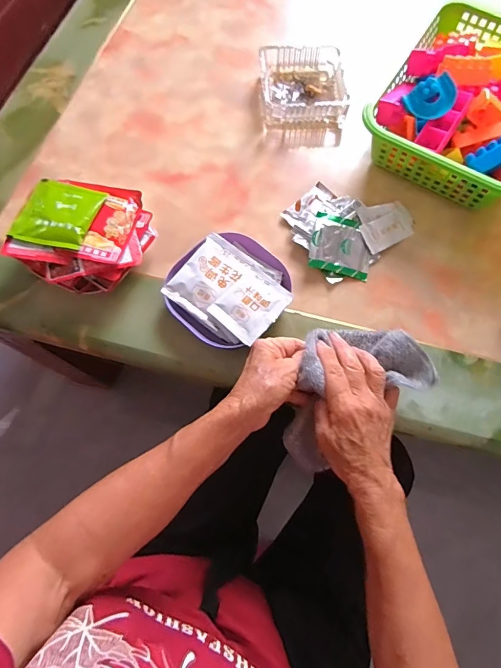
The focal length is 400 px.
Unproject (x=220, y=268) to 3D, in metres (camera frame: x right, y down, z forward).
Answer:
(-0.033, -0.077, 0.464)

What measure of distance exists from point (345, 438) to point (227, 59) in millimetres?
601

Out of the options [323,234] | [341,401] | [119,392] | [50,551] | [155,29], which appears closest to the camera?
[50,551]

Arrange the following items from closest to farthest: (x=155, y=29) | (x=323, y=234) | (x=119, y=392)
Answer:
(x=323, y=234) → (x=155, y=29) → (x=119, y=392)

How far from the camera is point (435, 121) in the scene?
46.2 cm

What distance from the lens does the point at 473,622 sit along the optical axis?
1171 mm

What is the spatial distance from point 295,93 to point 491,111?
0.268 meters

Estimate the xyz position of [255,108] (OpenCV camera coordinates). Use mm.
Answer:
(8, -331, 571)

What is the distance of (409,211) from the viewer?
516 mm

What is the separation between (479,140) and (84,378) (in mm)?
838

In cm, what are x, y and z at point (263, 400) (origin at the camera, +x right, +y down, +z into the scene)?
(1.3, 6.0, 36.7)

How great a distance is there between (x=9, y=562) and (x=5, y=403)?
30.38 inches

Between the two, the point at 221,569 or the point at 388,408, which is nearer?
the point at 388,408

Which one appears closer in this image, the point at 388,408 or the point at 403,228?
the point at 388,408

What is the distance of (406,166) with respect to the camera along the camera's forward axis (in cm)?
49.8

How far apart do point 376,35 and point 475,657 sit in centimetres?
159.4

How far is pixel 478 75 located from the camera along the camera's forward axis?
464 mm

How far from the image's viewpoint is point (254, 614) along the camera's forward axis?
42.3cm

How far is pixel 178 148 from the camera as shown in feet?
1.822

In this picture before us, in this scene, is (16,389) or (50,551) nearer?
(50,551)

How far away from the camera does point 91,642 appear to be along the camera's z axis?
0.289 metres

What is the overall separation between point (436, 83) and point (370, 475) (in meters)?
0.450

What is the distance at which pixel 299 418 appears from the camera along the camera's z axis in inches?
16.80
